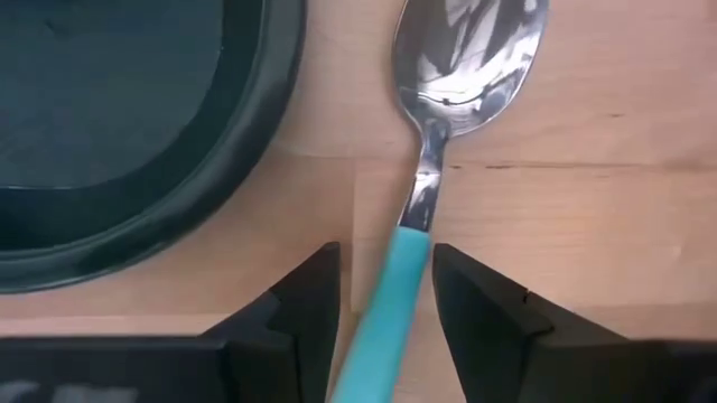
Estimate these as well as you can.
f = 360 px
In terms of distance to the camera, between the spoon seen at (x=471, y=45) and the spot at (x=617, y=326) the larger belongs to the spot at (x=617, y=326).
The camera sees the spot at (x=161, y=272) at a depth of 10.4 cm.
Seen from the camera, the teal handle seen at (x=391, y=293) lies at a depth of 10.1 cm.
The depth of the spot at (x=170, y=191) is 8.3 cm.
Out of the spot at (x=524, y=68) and the spot at (x=483, y=289), the one further from the camera is the spot at (x=524, y=68).
The spot at (x=131, y=111) sits 9.3 cm from the camera.
From the viewpoint of this photo, the spot at (x=483, y=54) is 9.9 cm away.
